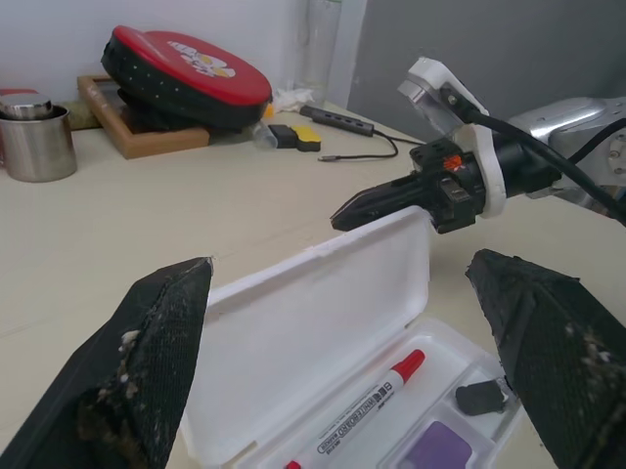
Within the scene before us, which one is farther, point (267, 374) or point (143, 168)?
point (143, 168)

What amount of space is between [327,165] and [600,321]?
0.531m

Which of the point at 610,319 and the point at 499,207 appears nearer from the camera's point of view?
the point at 610,319

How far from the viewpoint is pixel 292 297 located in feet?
0.742

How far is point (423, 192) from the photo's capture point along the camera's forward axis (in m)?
0.272

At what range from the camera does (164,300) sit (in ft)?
0.237

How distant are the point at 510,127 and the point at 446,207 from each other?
0.202 ft

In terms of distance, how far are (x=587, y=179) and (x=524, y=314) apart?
0.205 meters

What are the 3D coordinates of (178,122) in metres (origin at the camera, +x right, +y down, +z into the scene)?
(-0.185, -0.157, 0.530)

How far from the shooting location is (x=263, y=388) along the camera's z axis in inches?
8.71

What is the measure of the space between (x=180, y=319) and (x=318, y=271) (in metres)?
0.161

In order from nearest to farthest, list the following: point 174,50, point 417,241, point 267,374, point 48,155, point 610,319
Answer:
point 610,319
point 267,374
point 417,241
point 48,155
point 174,50

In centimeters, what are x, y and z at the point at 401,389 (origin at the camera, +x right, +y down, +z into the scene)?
(6.1, 10.6, 26.5)

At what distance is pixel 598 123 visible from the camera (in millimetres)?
250

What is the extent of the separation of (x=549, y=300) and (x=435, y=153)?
20.8 centimetres

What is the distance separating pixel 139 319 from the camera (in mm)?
67

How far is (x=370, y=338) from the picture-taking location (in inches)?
11.30

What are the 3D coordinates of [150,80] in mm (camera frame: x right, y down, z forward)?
(-199, -191, 468)

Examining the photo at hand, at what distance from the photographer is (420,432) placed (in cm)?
24.0

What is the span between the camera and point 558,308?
6.9cm

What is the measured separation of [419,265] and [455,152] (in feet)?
0.300

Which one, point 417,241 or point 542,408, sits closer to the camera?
point 542,408

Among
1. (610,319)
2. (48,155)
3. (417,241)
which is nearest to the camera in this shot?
(610,319)
